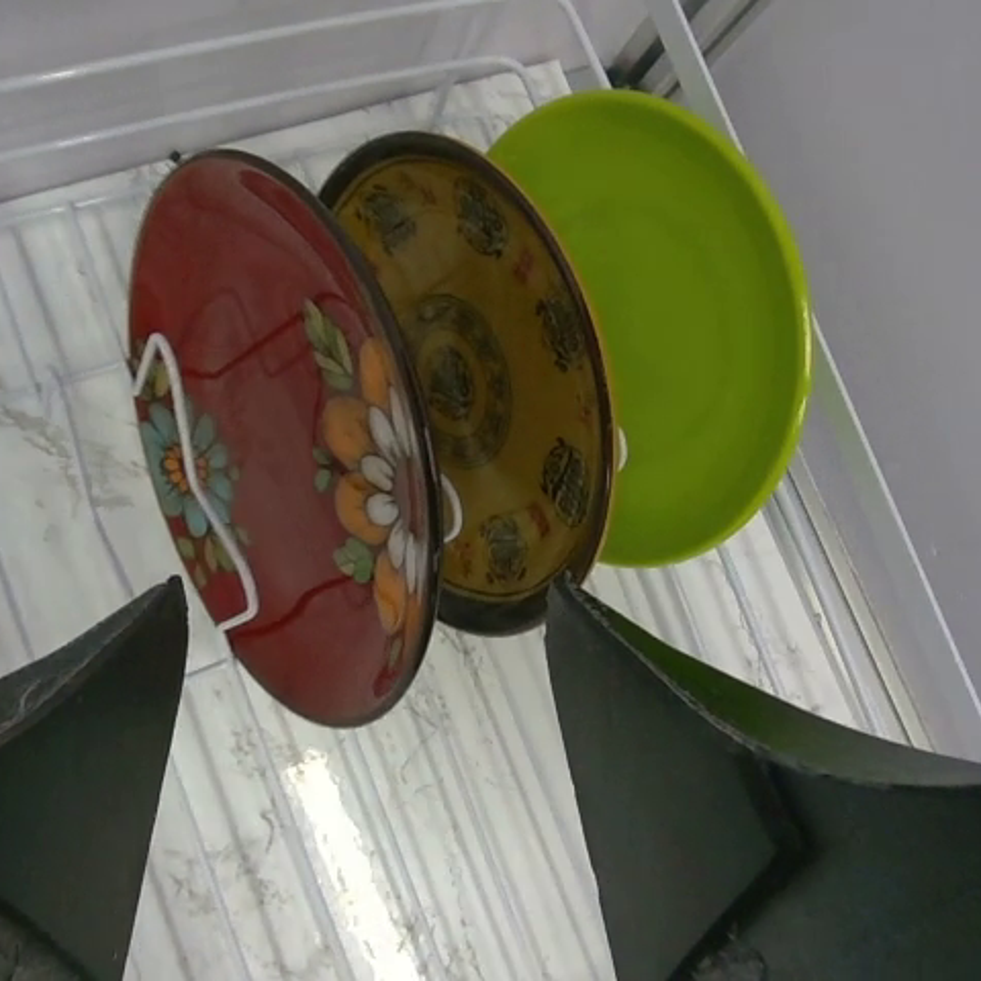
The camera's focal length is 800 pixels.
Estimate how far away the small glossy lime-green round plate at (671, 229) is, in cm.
22.8
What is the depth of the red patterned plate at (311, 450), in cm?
20.0
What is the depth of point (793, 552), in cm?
36.1
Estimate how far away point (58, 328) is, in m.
0.298
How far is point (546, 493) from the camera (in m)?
0.224
